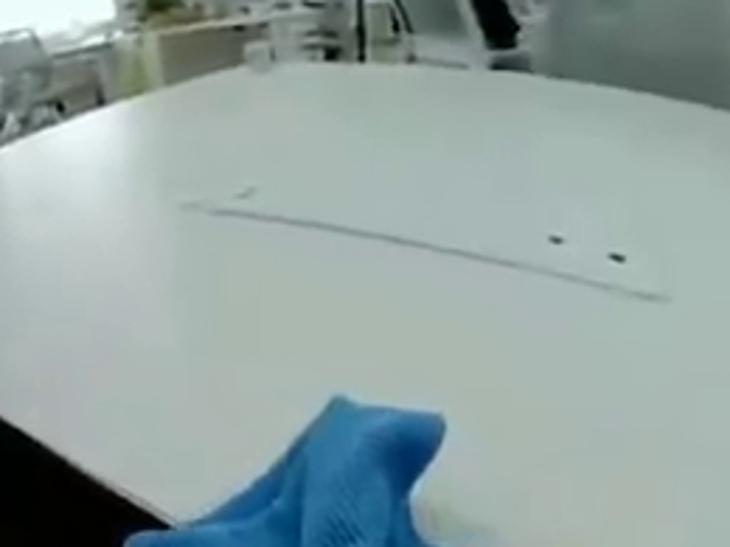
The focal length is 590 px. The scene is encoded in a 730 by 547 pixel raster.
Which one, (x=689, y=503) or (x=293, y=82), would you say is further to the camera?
(x=293, y=82)

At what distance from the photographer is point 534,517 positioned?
152 millimetres

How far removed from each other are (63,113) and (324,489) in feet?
14.172

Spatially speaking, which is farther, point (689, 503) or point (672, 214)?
point (672, 214)

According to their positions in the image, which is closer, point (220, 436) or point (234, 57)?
point (220, 436)

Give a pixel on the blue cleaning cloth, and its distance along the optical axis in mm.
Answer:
(332, 537), 116 mm

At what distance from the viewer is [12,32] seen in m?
3.271

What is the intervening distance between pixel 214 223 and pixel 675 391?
26.9 cm

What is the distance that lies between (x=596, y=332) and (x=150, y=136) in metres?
0.509

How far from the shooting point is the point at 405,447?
13.4 centimetres

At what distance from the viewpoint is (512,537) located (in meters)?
0.147

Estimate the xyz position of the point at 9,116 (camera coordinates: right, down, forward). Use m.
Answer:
(-2.465, -1.207, 3.560)

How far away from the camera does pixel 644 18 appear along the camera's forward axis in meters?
0.762

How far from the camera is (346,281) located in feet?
0.908

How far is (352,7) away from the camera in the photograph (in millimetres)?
3957

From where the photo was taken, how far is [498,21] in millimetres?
1769

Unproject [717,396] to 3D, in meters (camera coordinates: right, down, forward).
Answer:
(0.135, 0.042, 0.193)

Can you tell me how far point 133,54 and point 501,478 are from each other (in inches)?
154.89
